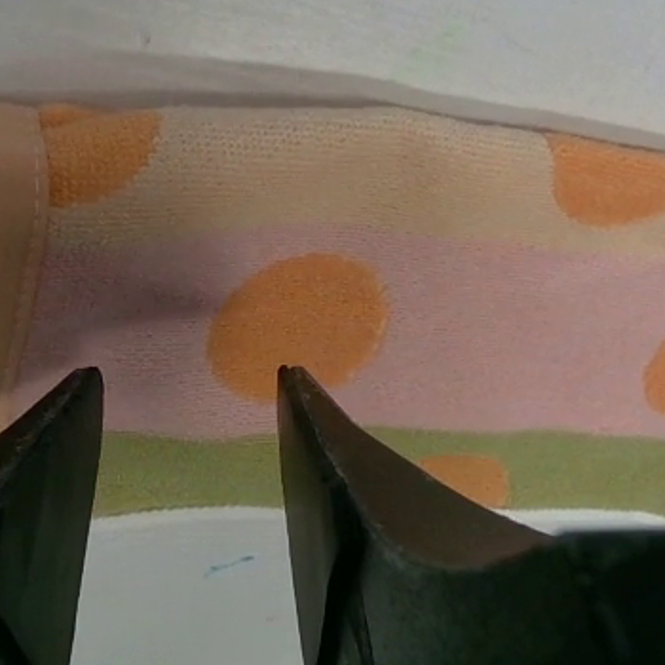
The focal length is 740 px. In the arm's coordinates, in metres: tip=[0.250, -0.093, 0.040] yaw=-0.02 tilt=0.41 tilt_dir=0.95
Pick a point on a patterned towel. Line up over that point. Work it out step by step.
Patterned towel: at (569, 322)
Spot straight below the gripper: (171, 314)
Offset right in the image ≈ 0.111 m
Offset up in the image ≈ -0.022 m
Image right, in the arm's axes = (cos(yaw), sin(yaw)) = (cos(-0.02), sin(-0.02)) = (1.000, -0.020)
Image up, in the arm's axes = (-sin(yaw), cos(yaw)) = (0.020, 1.000)
Move = offset right × image right + offset up × image up = 0.111 × (1.000, -0.020) + (-0.022) × (0.020, 1.000) = (0.111, -0.024) m
Goal = tip + move = (0.250, -0.093) + (0.111, -0.024) = (0.361, -0.117) m
Distance to move = √(0.111² + (-0.024)²) = 0.114 m
Lined up already (within 0.02 m)? 0.114 ≥ 0.02, so no
